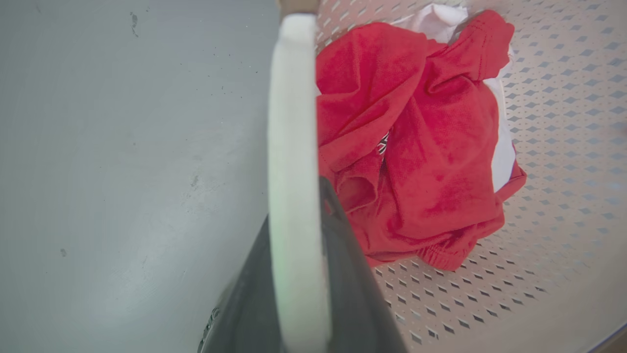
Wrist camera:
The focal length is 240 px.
I need to know if the grey floor at pixel (122, 171) is closer than 60 cm to the camera. (Y/N)
Answer:
Y
I need to know if point (255, 39) is closer than 70 cm to the camera. (Y/N)
Answer:
Y
I need to know if point (101, 40) is closer than 18 cm to the camera. (Y/N)
Answer:
N
